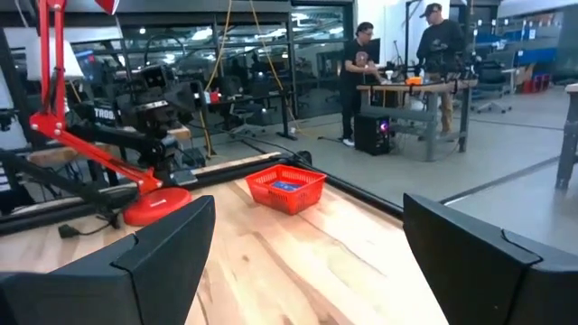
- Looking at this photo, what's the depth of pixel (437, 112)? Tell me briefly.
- Pixel (437, 112) appears at a camera distance of 3.271 metres.
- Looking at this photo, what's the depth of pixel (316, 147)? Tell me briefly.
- Pixel (316, 147) appears at a camera distance of 4.275 metres.
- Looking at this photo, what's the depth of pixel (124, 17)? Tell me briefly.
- Pixel (124, 17) appears at a camera distance of 3.967 metres.
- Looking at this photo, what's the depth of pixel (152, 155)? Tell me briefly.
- Pixel (152, 155) appears at a camera distance of 0.688 metres.
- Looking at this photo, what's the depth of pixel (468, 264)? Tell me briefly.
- Pixel (468, 264) appears at a camera distance of 0.074 metres.
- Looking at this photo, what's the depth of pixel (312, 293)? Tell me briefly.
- Pixel (312, 293) appears at a camera distance of 0.379 metres.
